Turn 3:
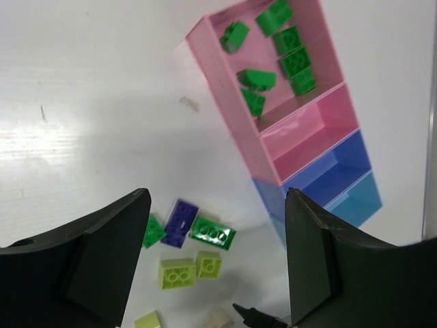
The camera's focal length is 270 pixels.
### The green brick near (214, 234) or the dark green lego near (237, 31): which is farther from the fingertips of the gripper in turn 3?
dark green lego

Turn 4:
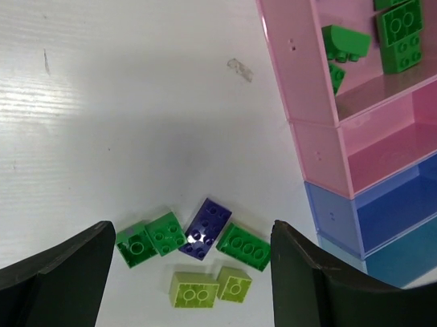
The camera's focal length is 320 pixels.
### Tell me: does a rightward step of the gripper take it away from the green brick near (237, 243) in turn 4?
no

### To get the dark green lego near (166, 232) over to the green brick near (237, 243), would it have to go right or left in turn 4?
right

